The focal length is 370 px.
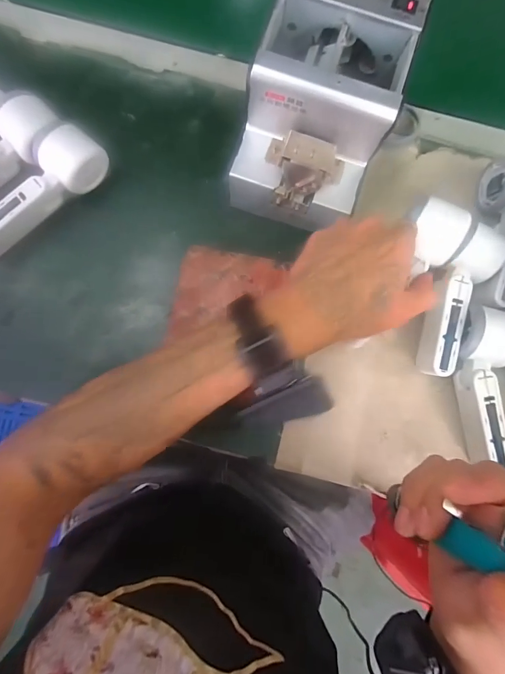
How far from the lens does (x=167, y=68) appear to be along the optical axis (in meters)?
0.41

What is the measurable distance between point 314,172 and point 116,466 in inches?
11.36

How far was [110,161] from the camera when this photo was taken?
1.301 ft

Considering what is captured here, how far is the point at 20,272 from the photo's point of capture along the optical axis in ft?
1.27

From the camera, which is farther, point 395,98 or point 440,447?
point 440,447

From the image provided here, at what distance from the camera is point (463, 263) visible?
0.38 m

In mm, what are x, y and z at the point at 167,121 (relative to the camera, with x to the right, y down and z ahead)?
(-101, -256, 416)

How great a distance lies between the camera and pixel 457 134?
1.395 ft

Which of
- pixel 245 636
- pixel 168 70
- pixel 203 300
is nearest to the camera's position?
pixel 245 636

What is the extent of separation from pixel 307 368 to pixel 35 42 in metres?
0.48

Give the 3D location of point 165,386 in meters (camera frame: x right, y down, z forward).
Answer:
(-0.062, 0.034, 0.269)

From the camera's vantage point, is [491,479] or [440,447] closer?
[491,479]

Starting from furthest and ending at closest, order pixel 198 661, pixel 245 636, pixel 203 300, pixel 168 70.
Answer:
pixel 168 70 → pixel 203 300 → pixel 245 636 → pixel 198 661

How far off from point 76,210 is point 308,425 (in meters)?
0.34

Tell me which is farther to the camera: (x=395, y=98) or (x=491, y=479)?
(x=395, y=98)

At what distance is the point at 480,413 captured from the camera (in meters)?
0.37

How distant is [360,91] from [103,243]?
29.3cm

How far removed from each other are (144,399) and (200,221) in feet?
0.76

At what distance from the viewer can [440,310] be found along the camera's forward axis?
1.229 ft

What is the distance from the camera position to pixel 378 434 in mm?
404

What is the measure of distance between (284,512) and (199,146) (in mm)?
480

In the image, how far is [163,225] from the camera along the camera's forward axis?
1.345ft

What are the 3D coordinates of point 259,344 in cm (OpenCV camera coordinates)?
(0.5, 0.4, 26.6)
